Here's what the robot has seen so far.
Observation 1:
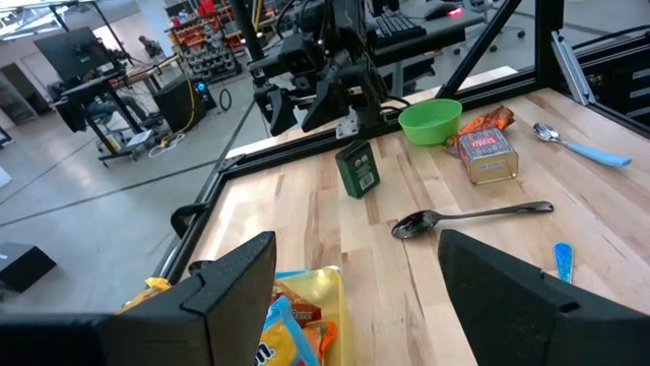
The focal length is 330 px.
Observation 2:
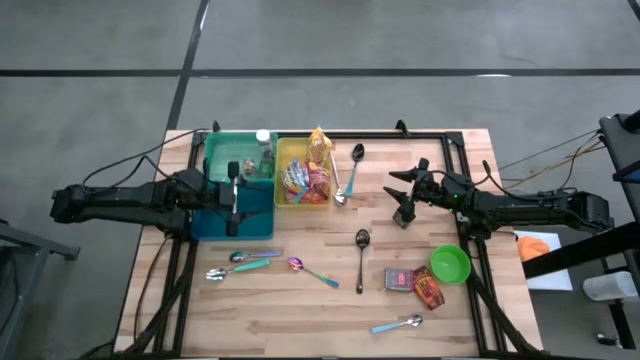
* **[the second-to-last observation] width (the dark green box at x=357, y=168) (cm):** 6.3
